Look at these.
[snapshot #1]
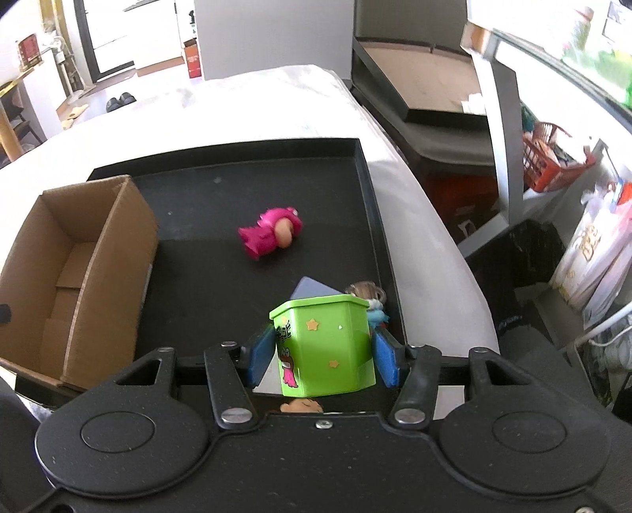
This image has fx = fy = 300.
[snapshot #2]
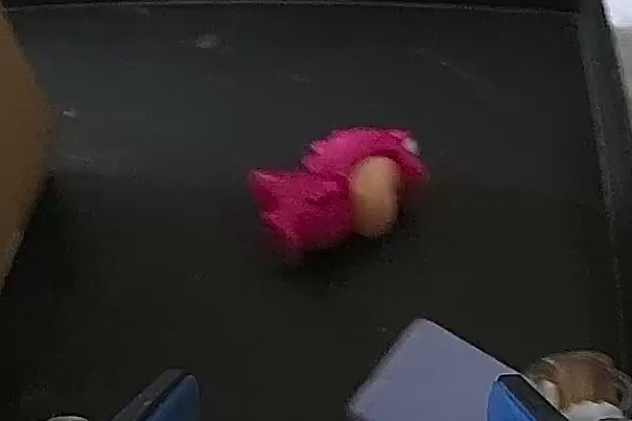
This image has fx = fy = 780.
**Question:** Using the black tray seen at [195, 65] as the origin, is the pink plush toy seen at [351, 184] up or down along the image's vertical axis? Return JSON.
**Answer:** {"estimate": "down"}

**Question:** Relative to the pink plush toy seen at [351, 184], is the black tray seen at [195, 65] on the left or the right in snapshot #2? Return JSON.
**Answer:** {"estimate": "left"}

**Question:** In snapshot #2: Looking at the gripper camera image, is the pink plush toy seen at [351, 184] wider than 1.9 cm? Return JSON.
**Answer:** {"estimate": true}

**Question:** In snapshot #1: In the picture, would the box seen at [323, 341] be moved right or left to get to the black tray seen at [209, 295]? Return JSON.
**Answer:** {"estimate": "left"}

